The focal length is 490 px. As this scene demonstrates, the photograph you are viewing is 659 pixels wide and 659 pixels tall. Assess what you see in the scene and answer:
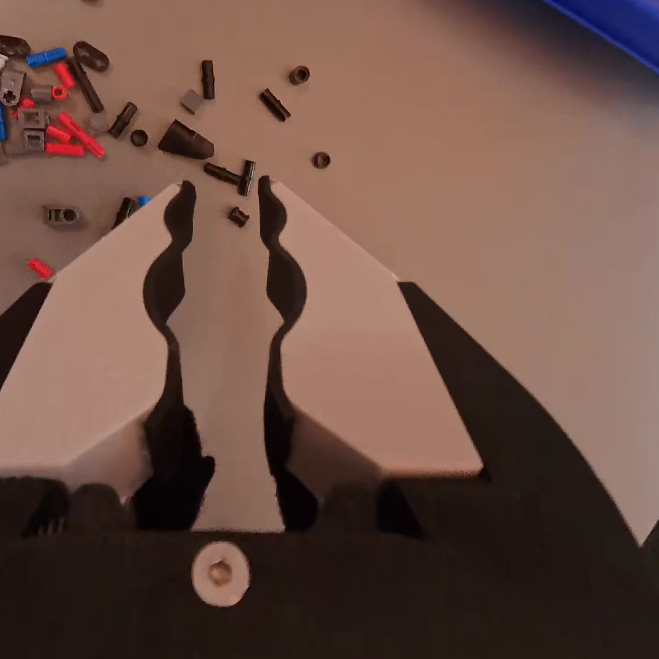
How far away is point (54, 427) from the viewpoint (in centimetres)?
6.5

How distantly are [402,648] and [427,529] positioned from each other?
1.5 cm

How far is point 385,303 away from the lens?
0.10 m

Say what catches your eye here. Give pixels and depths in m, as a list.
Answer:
- desk [370, 39]: 0.212 m

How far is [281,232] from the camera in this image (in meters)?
0.11

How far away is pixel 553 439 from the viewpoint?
7.9 cm

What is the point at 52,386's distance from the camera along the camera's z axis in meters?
0.07

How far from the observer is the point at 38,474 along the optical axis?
0.06 m

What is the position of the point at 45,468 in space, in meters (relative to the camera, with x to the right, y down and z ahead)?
(-0.037, 0.017, 0.061)

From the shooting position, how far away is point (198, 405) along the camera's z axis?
0.24 m

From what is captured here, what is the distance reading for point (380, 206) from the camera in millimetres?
241

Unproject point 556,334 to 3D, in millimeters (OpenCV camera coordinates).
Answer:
(114, -4, 300)
